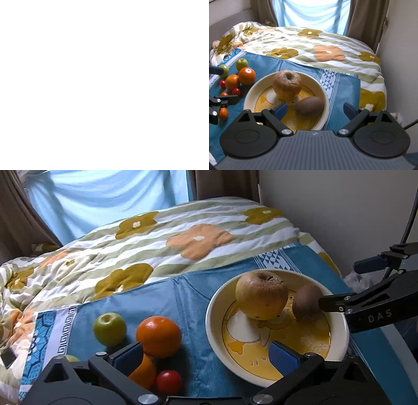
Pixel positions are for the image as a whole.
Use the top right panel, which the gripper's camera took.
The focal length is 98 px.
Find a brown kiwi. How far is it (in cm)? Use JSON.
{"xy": [309, 108], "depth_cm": 19.1}
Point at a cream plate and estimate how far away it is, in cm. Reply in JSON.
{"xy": [247, 99], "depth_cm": 19.1}
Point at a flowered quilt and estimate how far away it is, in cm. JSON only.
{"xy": [326, 43], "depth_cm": 90.1}
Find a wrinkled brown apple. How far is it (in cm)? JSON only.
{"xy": [287, 84], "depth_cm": 19.7}
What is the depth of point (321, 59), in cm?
72.1
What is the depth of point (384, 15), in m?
0.762
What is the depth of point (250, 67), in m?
0.325
